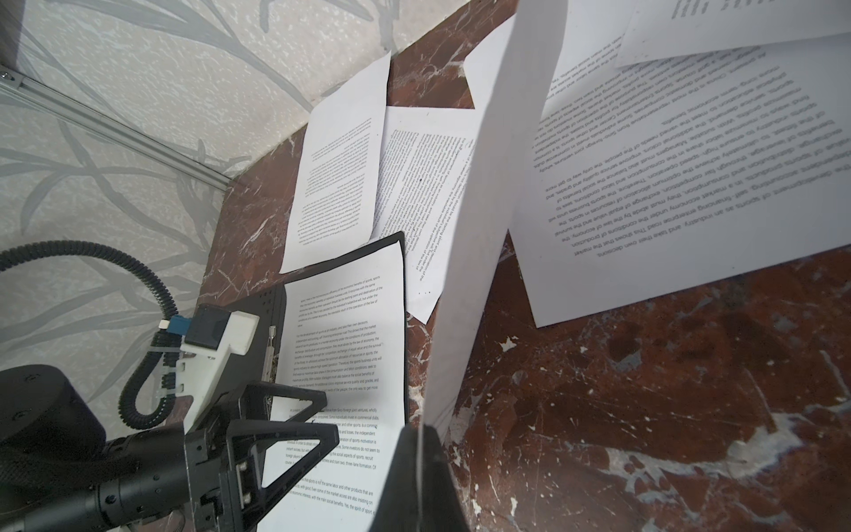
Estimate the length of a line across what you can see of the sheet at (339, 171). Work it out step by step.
Actual span ~ 29.3 cm
Edges: (324, 259), (356, 74)
Span in the image = sqrt((356 - 324)**2 + (259 - 74)**2) = 188 px
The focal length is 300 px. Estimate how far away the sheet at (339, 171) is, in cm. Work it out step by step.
Distance = focal length * actual span / span in the image = 300 * 29.3 / 188 = 46.8 cm
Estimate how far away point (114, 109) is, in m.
0.614
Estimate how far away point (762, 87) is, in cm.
18.3
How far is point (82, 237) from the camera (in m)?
0.603
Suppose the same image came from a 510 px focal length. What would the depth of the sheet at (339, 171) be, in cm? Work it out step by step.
Distance = focal length * actual span / span in the image = 510 * 29.3 / 188 = 79.5 cm
